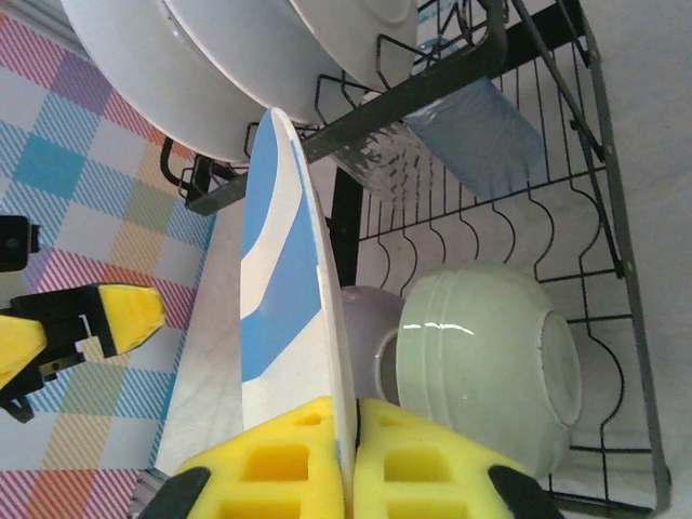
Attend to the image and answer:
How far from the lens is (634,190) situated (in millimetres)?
349

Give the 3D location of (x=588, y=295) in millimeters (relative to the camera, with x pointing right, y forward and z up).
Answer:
(202, 343, -28)

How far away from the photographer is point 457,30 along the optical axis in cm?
55.5

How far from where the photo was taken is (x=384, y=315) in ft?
1.105

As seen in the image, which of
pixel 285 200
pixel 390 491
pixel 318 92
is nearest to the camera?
pixel 390 491

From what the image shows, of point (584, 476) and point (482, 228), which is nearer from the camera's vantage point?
point (584, 476)

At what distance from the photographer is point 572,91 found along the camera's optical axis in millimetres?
409

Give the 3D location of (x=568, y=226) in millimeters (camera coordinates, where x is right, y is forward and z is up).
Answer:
(191, 355, 29)

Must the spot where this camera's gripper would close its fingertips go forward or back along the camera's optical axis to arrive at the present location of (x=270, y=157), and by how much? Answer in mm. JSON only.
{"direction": "forward", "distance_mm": 58}

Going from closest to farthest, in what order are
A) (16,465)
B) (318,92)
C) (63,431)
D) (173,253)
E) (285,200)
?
(285,200) < (318,92) < (16,465) < (63,431) < (173,253)

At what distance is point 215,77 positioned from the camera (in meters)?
0.268

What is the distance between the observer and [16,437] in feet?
2.146

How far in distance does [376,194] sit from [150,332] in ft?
0.943

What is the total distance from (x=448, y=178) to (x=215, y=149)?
27.1 centimetres

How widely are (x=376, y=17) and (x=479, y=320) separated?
0.171m

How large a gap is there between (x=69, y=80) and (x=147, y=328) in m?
0.659

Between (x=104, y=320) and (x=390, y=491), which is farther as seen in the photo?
(x=104, y=320)

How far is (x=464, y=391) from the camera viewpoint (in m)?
0.231

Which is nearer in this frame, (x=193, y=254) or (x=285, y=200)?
(x=285, y=200)

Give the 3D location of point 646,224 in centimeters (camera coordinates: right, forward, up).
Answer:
(24.3, 33.5, 2.9)

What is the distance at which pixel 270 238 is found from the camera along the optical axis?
0.170m

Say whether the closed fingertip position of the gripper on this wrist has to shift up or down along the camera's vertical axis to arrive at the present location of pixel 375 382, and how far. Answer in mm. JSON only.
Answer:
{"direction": "down", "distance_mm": 54}

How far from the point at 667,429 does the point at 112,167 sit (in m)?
0.879

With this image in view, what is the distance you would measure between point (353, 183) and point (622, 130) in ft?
0.929

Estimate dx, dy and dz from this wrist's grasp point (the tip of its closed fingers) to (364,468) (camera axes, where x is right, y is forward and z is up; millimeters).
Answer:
(2, -30, 4)

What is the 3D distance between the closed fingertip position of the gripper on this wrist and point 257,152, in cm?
11.2

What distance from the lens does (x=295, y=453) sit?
0.070m
